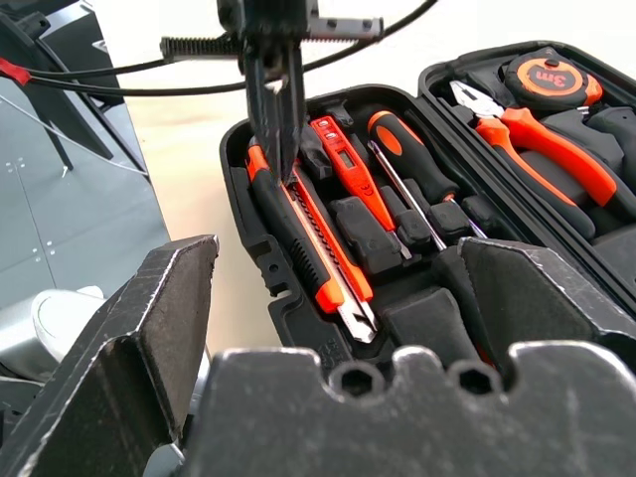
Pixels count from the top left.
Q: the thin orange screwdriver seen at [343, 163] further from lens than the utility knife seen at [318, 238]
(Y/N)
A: Y.
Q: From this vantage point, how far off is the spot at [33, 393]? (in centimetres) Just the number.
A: 30.2
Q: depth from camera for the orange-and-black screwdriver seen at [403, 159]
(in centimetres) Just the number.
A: 24.7
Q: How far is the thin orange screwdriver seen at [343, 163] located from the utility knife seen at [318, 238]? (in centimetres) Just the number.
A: 6.1
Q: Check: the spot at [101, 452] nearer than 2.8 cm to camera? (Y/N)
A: N.
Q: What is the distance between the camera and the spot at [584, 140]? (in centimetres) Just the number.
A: 24.6
